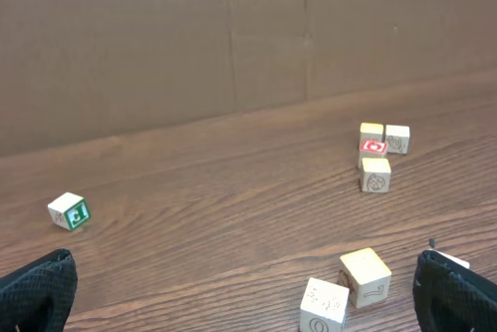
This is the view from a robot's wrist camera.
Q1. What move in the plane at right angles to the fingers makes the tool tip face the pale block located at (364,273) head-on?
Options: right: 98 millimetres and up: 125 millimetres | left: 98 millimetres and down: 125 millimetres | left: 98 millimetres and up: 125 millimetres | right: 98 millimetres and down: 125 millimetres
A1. right: 98 millimetres and down: 125 millimetres

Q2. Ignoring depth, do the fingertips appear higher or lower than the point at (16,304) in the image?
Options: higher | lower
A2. higher

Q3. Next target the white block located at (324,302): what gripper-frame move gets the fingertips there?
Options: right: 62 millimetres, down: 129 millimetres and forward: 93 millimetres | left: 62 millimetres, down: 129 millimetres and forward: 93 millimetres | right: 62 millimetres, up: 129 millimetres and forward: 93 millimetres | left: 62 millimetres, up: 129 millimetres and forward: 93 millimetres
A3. right: 62 millimetres, down: 129 millimetres and forward: 93 millimetres

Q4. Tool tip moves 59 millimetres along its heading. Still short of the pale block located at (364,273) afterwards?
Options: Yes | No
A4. Yes

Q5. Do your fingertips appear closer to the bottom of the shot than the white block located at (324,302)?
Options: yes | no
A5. no

